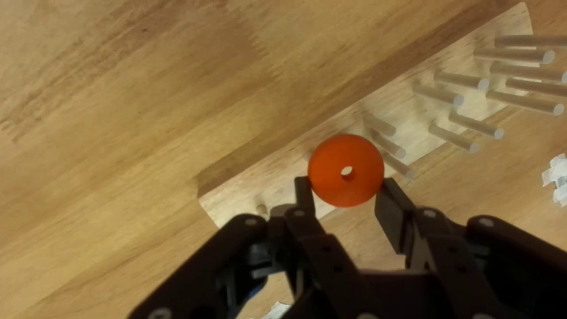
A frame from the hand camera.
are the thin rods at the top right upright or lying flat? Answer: upright
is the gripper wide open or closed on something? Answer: closed on something
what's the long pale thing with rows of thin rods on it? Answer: it's a wooden peg board.
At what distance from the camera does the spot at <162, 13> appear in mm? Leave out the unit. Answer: 159
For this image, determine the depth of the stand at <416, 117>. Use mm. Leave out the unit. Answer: 191
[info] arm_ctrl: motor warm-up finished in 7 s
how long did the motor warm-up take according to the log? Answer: the motor warm-up took 7 s.
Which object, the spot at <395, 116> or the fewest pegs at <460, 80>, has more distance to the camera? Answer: spot at <395, 116>
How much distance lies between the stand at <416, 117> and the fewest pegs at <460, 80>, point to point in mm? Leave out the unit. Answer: 33
